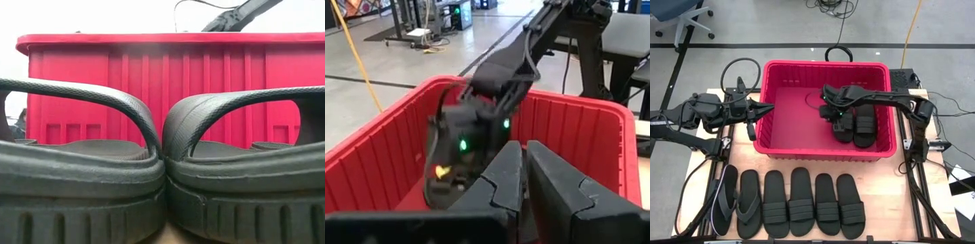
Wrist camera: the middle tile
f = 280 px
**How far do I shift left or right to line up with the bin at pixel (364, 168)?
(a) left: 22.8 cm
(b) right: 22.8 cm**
a

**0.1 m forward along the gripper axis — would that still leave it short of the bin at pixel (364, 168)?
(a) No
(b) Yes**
b

